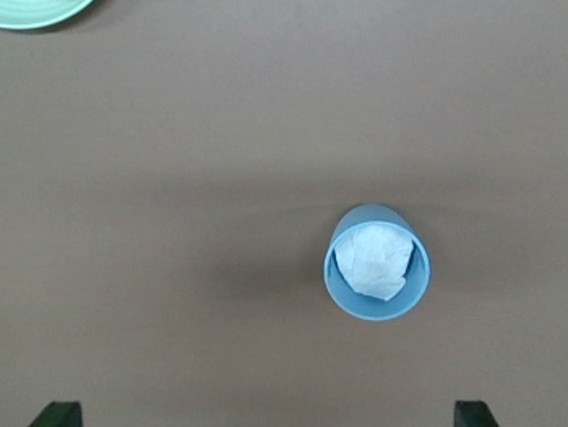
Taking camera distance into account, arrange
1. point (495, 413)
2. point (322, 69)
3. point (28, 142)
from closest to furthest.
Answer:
point (322, 69) < point (28, 142) < point (495, 413)

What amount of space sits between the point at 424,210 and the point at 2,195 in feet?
1.269

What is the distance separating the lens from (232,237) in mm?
583

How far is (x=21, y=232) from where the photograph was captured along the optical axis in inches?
23.48

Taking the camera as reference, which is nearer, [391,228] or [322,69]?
[391,228]

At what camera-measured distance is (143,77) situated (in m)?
0.551

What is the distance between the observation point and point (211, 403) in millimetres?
629

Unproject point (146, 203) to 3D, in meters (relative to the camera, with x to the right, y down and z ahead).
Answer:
(-0.125, -0.009, 0.580)

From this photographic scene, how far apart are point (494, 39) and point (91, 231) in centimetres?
39.9

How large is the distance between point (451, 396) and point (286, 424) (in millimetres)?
163

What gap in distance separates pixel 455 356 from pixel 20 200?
0.432 metres

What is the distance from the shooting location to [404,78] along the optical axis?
535 millimetres

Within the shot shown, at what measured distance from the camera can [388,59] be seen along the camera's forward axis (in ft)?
1.746

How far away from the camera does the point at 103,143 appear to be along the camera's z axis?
0.569 metres

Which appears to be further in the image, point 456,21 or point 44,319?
point 44,319

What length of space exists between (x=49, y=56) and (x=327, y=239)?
0.295 metres

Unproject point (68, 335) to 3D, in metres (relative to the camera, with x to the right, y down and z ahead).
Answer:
(-0.206, 0.116, 0.620)

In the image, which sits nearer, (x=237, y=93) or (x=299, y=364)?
(x=237, y=93)

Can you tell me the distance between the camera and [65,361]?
2.059 ft

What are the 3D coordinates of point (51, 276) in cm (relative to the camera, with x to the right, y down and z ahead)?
(-21.9, 5.9, 60.6)

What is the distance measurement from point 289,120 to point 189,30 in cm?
11.7

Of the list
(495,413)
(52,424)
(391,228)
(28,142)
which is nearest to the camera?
(52,424)

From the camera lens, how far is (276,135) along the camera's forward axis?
55.6 cm
